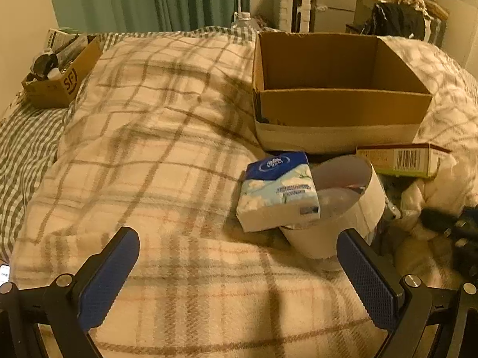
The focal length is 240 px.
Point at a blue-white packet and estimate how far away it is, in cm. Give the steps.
Position in the image: (277, 194)
Endpoints: (239, 198), (313, 183)
Span in the image = √((313 - 239)² + (198 - 183)²) = 76 px
True span ≈ 5.0 cm
Depth = focal length · true span / span in the image = 240 · 5.0 / 76 = 15.8 cm
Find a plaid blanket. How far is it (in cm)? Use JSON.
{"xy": [219, 312], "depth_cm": 11.0}
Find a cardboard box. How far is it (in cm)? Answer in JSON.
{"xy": [325, 92], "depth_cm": 22.0}
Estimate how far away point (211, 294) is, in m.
0.117
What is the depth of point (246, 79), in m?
0.401
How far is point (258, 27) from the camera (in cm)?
167.7
